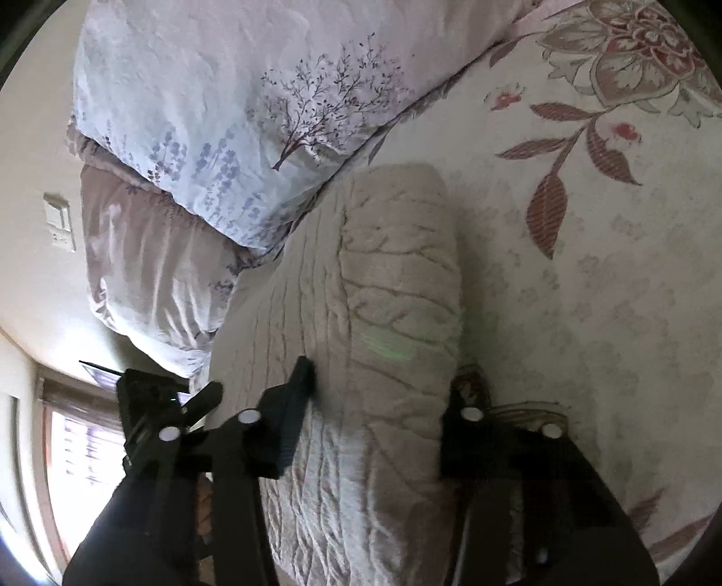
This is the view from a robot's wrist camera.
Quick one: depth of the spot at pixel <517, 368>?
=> 9 centimeters
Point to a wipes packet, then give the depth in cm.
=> I don't see any wipes packet in this image.
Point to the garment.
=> <397, 288>
